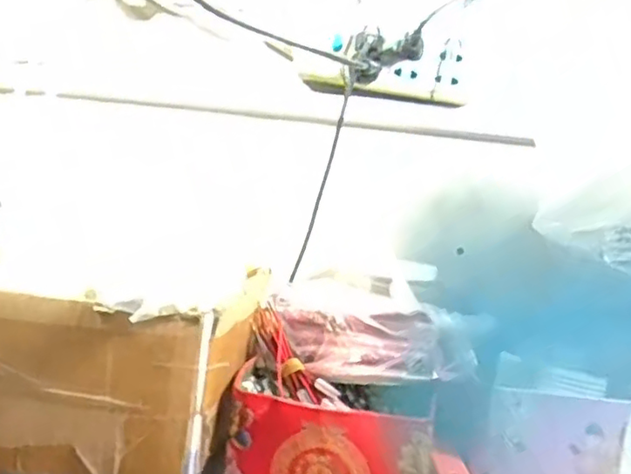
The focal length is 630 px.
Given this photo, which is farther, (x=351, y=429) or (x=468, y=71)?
(x=468, y=71)

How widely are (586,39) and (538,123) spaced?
0.086 m

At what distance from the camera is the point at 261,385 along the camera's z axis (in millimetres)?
478

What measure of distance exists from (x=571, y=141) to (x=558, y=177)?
0.037 m

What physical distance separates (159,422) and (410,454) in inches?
5.88

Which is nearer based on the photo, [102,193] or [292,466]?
[292,466]

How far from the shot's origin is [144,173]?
25.95 inches

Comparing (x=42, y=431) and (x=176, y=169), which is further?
(x=176, y=169)

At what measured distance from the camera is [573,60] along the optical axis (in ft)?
1.900

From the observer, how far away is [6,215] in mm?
611

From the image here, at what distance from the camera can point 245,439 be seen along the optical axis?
1.284ft

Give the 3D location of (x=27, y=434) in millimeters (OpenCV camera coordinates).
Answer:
(-167, 115, 368)

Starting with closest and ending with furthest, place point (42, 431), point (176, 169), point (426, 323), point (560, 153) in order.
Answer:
1. point (42, 431)
2. point (426, 323)
3. point (560, 153)
4. point (176, 169)

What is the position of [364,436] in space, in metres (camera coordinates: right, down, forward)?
(0.029, 0.119, 0.379)

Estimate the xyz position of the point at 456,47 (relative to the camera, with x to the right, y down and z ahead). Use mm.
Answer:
(144, -194, 649)

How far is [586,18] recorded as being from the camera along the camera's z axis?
572 mm

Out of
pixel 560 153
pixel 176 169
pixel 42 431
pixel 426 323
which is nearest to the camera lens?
pixel 42 431

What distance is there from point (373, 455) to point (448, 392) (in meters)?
0.133

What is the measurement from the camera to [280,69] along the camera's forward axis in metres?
0.669

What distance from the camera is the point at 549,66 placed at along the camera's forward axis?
1.955 ft

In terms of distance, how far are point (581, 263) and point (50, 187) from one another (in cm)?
52.4

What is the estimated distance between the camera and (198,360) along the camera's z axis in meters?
0.372

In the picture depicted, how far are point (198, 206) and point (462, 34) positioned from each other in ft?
1.065
